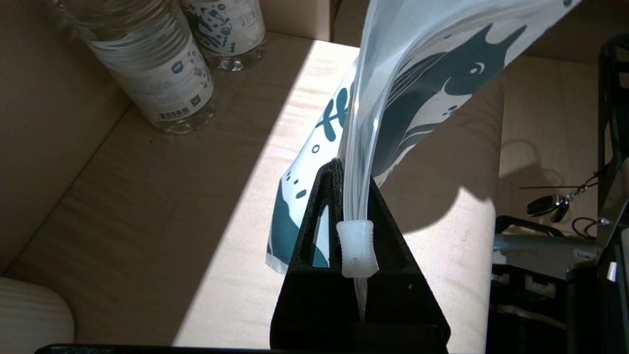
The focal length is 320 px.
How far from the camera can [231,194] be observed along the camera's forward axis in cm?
26.6

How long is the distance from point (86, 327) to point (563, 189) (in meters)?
1.305

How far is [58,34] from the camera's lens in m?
0.228

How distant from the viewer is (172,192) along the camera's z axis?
0.270m

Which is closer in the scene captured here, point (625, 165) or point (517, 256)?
point (625, 165)

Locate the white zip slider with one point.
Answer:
[358, 248]

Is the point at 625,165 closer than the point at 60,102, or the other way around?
the point at 60,102

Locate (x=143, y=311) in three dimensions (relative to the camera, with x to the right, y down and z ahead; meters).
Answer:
(-0.121, 0.093, 0.226)

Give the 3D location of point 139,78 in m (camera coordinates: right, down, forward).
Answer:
(-0.127, -0.075, 0.233)

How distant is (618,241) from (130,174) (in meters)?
0.507

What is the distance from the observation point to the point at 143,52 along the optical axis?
21.5 cm

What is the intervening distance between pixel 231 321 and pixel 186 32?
21.3 centimetres

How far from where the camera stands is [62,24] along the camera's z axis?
9.00 inches

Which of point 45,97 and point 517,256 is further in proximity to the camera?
point 517,256

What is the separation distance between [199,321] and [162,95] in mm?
171

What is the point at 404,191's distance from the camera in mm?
260

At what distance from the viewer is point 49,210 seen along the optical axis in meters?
0.263

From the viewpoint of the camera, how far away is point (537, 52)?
1293 mm
